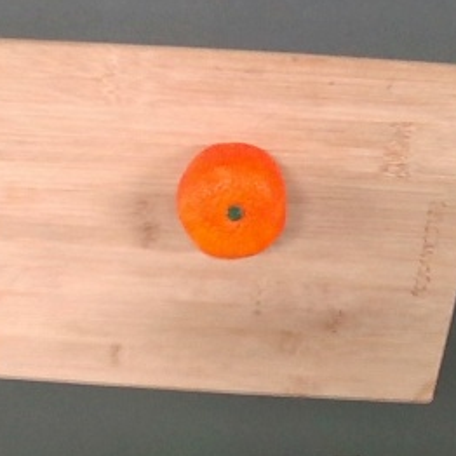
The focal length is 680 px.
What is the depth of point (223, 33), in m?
0.41
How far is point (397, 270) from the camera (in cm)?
45.3
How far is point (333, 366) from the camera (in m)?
0.48
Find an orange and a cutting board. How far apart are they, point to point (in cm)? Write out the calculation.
Orange: at (230, 188), depth ≈ 37.9 cm
Cutting board: at (98, 291), depth ≈ 46.8 cm
Offset in the image plane ≈ 10.6 cm
Depth offset = 46.8 - 37.9 = 8.9 cm
Total distance = sqrt(offset in the image plane^2 + depth offset^2) = sqrt(10.6^2 + 8.9^2) = 13.8 cm
